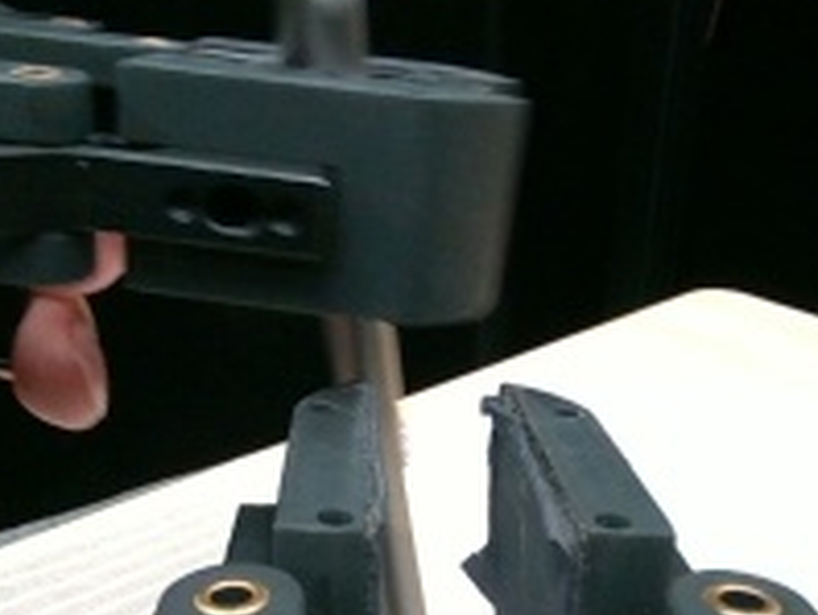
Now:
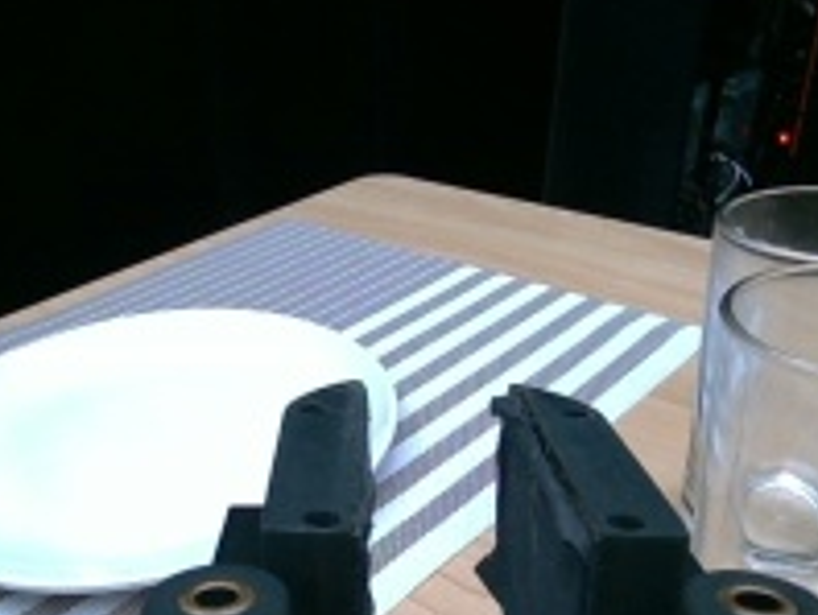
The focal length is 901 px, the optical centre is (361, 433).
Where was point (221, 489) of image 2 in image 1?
out of view
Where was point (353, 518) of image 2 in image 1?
on the gripper
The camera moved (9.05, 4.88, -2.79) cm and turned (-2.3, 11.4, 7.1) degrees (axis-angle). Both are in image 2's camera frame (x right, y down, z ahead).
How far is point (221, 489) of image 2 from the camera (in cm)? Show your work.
Match in image 1: out of view, so can't triangulate
Estimated depth ≈ 34.0 cm
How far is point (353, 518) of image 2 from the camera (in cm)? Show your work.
Match in image 1: it moves with the camera, so can't triangulate
Estimated depth ≈ 7.7 cm
